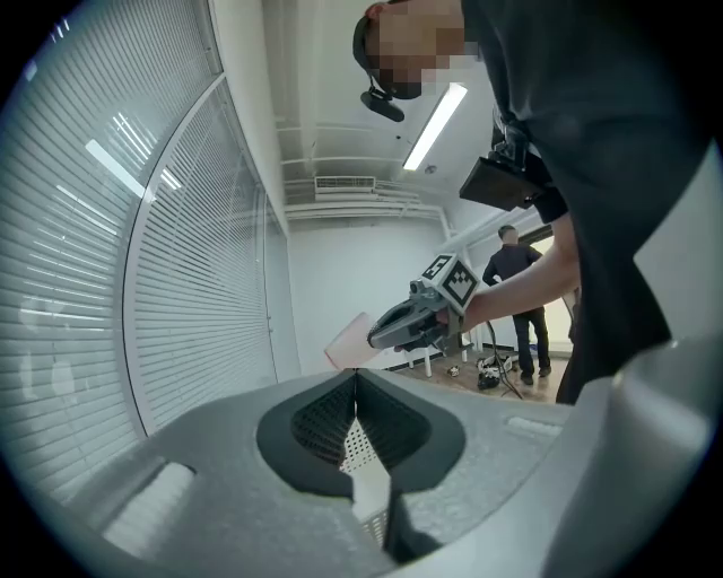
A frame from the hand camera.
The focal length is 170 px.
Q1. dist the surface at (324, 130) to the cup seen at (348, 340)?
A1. 8.8 ft.

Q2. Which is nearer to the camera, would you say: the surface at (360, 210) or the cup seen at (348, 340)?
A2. The cup seen at (348, 340).

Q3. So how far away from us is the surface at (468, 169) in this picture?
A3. 8.0 ft.

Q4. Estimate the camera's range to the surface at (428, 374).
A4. 7.8 ft.

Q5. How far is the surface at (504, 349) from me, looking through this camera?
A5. 8.0 ft.

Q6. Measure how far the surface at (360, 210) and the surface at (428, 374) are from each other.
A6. 9.4 ft.

